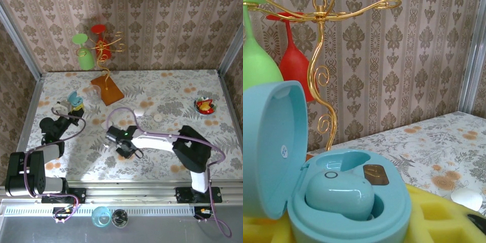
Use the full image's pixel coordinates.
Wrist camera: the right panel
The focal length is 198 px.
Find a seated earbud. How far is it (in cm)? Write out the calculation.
Pixel: (337, 195)
Endpoints: (308, 183), (374, 202)
Apparent span = sqrt((374 - 308)^2 + (202 - 183)^2) = 69 px
Real span ≈ 2.1 cm
Distance = focal length * real span / apparent span = 198 * 2.1 / 69 = 6.0 cm
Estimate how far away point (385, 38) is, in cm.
57.6
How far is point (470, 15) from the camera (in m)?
0.725
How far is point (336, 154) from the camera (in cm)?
9.4
